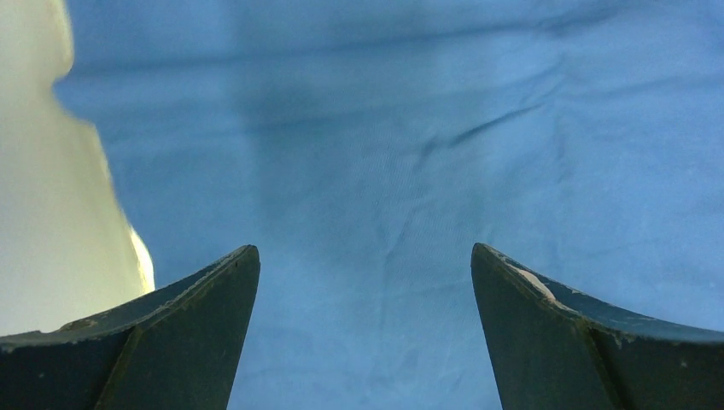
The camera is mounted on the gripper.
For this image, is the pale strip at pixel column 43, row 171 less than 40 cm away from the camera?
yes
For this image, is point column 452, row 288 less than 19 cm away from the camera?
no
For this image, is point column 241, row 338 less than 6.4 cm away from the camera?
no
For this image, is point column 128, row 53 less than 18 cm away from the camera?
no
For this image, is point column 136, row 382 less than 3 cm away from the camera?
no
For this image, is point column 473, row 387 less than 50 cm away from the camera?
yes
